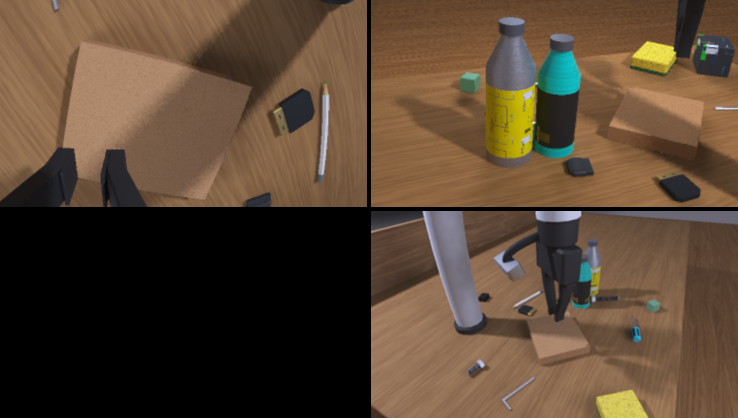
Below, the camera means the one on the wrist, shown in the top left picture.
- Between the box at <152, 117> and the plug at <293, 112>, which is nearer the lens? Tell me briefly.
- Going with the box.
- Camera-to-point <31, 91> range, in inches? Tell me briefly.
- Close to 8.3 in.
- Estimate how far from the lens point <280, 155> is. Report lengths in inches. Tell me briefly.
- It's 11.4 in away.
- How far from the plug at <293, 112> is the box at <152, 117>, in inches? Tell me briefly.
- Around 6.0 in.
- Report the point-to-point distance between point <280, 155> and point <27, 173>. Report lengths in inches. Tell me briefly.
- Somewhere around 11.4 in.
